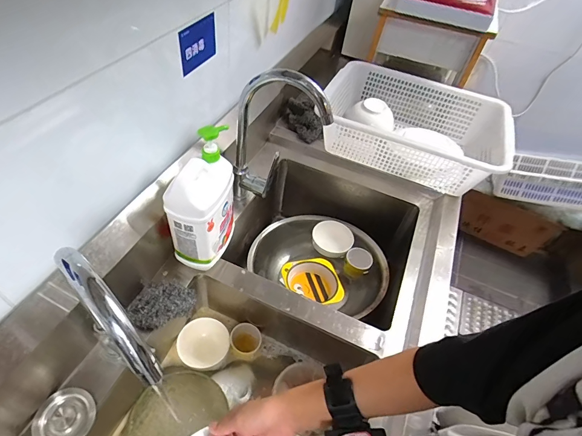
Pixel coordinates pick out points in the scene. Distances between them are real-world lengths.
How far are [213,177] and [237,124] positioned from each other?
0.20 meters

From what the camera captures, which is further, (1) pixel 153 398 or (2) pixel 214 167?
(1) pixel 153 398

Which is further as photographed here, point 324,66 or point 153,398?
point 324,66

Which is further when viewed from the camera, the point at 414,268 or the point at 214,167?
the point at 414,268

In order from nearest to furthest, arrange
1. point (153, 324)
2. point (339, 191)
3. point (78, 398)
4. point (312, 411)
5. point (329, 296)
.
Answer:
point (312, 411) → point (78, 398) → point (153, 324) → point (329, 296) → point (339, 191)

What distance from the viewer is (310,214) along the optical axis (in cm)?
104.2

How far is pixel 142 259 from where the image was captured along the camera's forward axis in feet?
2.24

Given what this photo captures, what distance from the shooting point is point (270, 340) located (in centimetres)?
76.8

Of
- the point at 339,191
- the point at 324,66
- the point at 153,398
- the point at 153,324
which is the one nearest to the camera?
the point at 153,324

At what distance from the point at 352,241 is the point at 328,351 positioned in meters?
0.33

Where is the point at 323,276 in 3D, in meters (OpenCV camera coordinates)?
(0.083, 0.153, 0.893)

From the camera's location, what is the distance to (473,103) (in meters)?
1.04

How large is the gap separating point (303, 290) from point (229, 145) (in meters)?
0.40

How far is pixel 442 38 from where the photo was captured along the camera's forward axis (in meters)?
1.05

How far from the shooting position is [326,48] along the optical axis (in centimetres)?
142.4

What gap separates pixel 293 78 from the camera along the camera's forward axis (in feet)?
2.05

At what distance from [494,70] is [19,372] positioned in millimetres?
2019

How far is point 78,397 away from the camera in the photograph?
494mm

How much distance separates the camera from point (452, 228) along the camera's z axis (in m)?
0.85

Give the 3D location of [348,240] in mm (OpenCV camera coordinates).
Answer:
(159, 65, 977)

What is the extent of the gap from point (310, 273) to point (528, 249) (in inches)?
58.82

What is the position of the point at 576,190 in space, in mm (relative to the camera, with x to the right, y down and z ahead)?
(1134, -106, 1464)

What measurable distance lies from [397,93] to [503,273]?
118.1 cm
